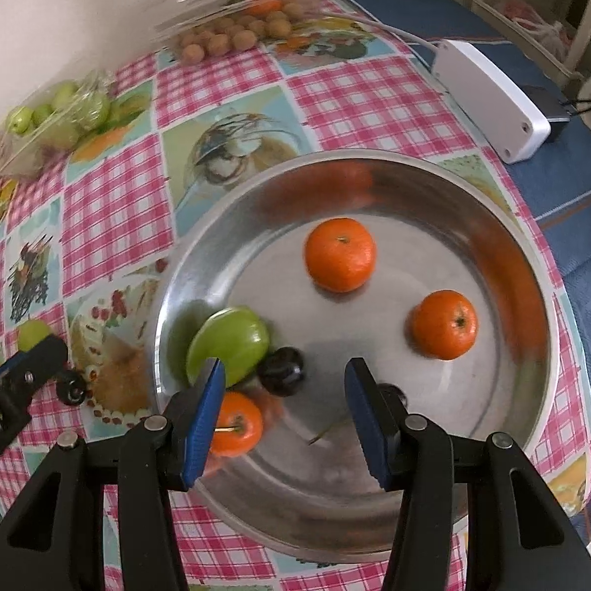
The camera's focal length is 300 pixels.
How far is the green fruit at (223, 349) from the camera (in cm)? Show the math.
Physical size ≈ 3.5 cm
Opposite edges: (200, 329), (250, 372)
Apparent size = √((250 - 200)² + (372 - 329)²) = 66 px
Distance = focal length × physical size / apparent size = 300 × 3.5 / 66 = 15.9 cm
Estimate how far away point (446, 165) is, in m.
0.18
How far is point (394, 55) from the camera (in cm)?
21.5
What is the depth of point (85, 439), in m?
0.18
